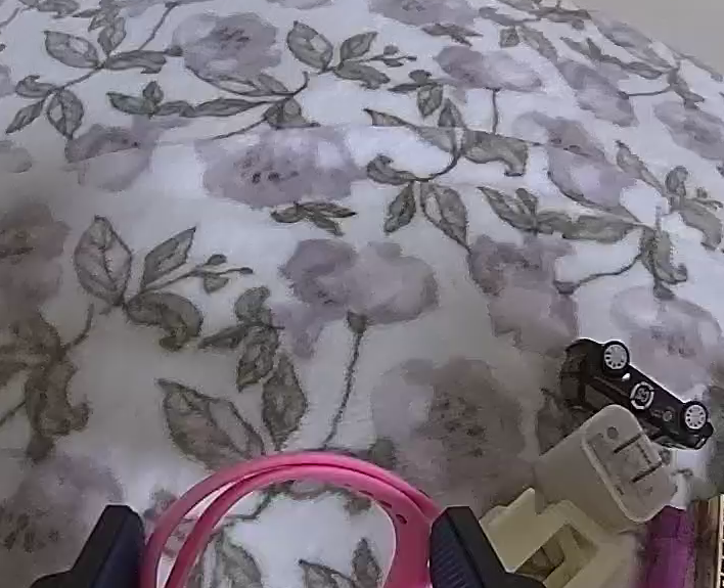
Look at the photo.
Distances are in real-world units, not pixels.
### What distance is there between the spot at [596, 145] and the spot at [716, 315]? Use a full sentence.
As the crow flies, the spot at [596, 145] to the spot at [716, 315] is 4.7 inches.

### Which is nearer to us in this shot, the spot at [9, 560] or the spot at [596, 145]? Use a full sentence.
Looking at the spot at [9, 560] and the spot at [596, 145], the camera sits closer to the spot at [9, 560].

### How far away from the viewer does the spot at [86, 513] sit? Use a full sentence.
The depth at the spot at [86, 513] is 7.9 inches.

### What's the distance from my viewpoint to the spot at [566, 91]? Use a full sentence.
The camera is separated from the spot at [566, 91] by 14.7 inches.

### What is the distance between the camera and the spot at [495, 427]? Use a full sentence.
The z-distance from the camera to the spot at [495, 427] is 9.7 inches.

### what depth is the spot at [677, 522] at
Use a full sentence.
The spot at [677, 522] sits 8.8 inches from the camera.

